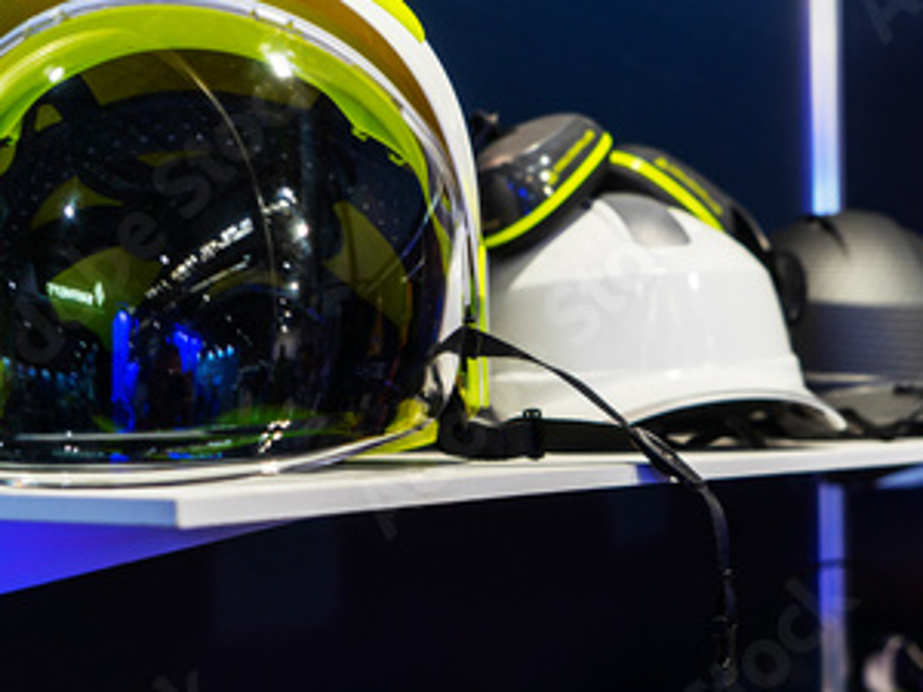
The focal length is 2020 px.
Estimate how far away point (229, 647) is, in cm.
132.2
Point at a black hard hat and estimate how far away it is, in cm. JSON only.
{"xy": [887, 324], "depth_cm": 148.3}
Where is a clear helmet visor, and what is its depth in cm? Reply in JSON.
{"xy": [176, 253], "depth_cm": 106.1}
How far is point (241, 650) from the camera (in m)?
1.328
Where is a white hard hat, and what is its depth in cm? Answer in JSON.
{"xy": [647, 324], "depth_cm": 127.9}
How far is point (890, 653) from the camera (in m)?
1.825
